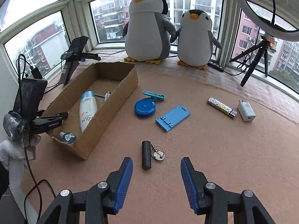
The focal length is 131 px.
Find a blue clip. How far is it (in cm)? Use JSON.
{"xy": [154, 96], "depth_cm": 31.2}
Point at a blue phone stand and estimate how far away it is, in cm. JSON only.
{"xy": [173, 117], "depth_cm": 28.8}
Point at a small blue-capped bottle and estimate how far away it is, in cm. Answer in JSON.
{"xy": [68, 137], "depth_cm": 24.4}
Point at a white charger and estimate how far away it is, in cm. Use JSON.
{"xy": [246, 110], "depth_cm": 27.1}
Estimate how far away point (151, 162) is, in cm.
23.7
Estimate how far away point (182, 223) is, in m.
0.17
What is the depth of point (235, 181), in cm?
20.2
